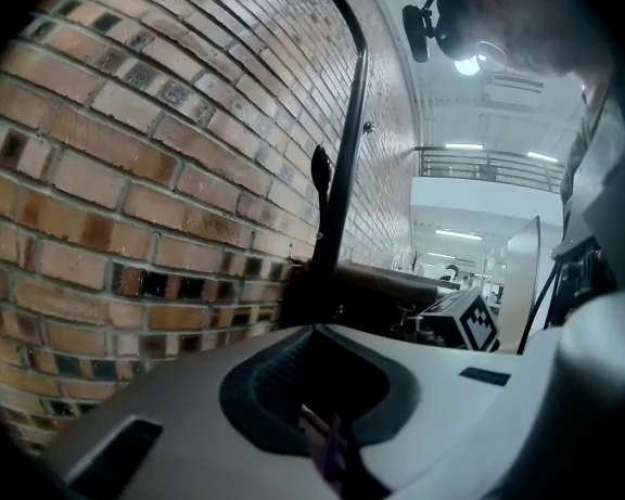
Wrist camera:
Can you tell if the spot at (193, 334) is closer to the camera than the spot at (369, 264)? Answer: Yes
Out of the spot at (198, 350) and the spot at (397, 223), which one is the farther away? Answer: The spot at (397, 223)
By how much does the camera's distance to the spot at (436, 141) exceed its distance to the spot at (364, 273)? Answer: Roughly 3112 millimeters
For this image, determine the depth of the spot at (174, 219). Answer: Roughly 220 millimeters
